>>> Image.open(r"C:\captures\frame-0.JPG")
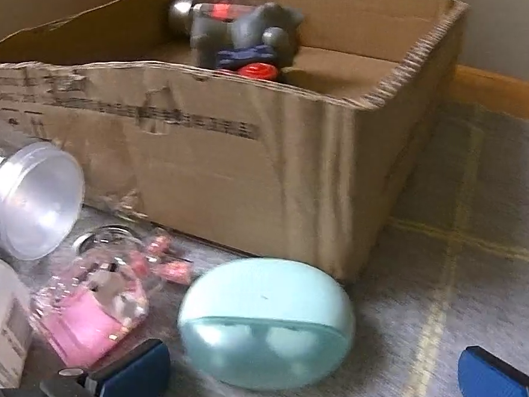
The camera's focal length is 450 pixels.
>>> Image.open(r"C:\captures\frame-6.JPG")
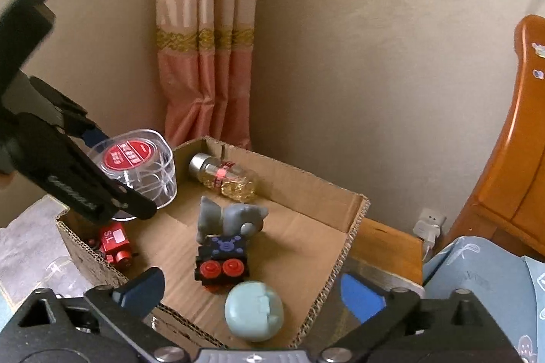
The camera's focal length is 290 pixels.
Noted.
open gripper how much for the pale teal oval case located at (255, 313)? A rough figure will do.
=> The physical width of the pale teal oval case located at (255, 313) comes out to 5cm.
